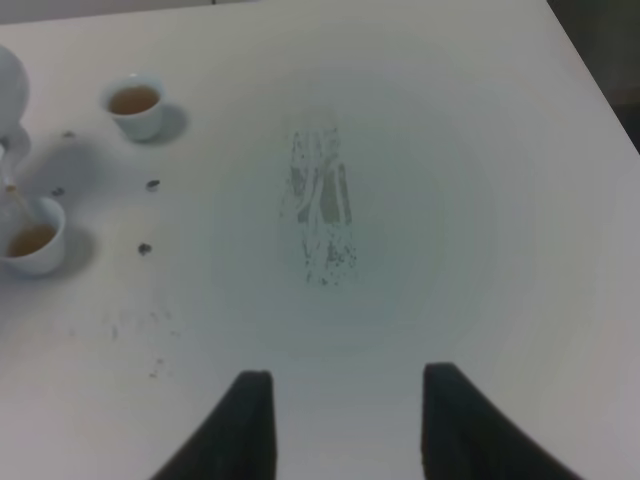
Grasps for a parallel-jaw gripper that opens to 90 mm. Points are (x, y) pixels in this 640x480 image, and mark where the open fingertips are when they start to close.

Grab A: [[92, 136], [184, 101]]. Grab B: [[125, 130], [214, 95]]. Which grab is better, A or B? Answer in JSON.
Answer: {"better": "A", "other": "finger_hits_object"}

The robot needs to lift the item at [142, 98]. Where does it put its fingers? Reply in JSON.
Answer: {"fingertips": [[96, 133], [184, 110]]}

